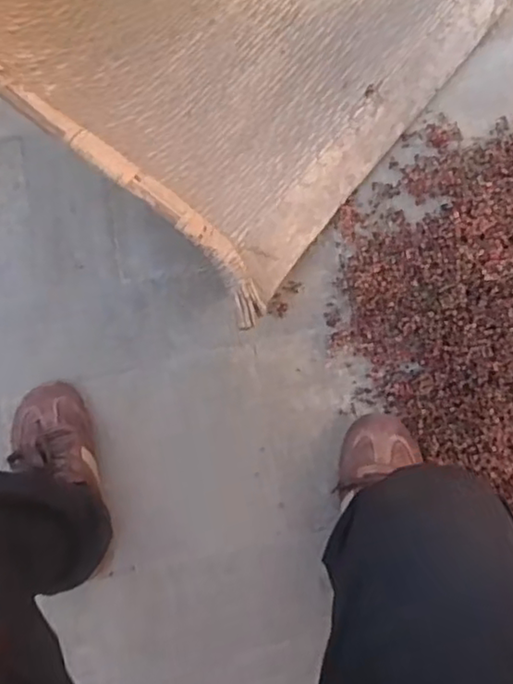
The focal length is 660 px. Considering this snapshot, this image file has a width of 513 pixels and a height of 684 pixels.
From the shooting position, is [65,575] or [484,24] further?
[484,24]

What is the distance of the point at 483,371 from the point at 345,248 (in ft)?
0.734

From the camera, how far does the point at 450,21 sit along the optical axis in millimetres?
845

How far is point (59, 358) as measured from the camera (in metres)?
0.848

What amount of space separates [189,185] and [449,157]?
0.344 m

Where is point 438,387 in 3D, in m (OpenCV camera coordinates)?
(0.218, 0.052, 0.802)

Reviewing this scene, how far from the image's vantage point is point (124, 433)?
83.7cm

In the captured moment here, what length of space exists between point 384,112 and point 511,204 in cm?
20.2

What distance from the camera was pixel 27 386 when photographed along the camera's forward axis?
2.774 feet

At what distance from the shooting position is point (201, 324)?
83.5 centimetres

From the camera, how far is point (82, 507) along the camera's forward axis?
2.256ft

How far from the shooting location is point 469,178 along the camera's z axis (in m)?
0.827

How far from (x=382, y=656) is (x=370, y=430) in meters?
0.393

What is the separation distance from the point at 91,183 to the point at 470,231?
48.9cm

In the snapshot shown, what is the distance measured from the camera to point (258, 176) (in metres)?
0.810

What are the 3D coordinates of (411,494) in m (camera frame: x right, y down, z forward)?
(0.093, 0.089, 0.410)

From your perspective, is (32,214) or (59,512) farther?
(32,214)

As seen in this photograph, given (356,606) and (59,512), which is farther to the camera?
(59,512)

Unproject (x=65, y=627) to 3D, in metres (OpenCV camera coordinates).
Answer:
(-0.215, 0.316, 0.803)

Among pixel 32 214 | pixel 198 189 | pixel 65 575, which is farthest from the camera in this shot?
pixel 32 214

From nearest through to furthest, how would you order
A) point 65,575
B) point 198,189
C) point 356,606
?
point 356,606, point 65,575, point 198,189

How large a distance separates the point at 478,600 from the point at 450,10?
0.763m

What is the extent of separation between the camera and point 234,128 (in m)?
0.833
